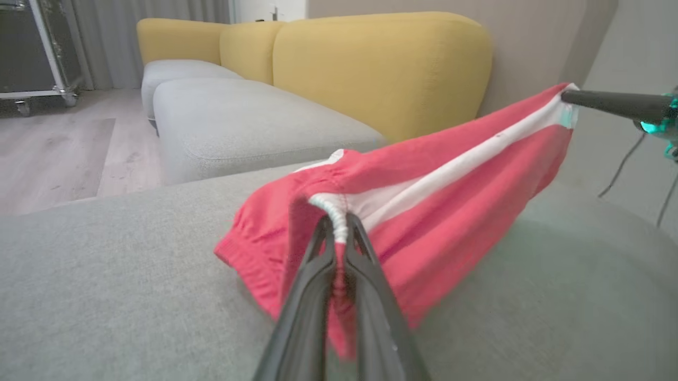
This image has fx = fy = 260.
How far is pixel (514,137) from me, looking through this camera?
18.0 cm.

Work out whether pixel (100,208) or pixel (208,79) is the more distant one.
Pixel (208,79).

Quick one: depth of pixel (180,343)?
15.1 cm.

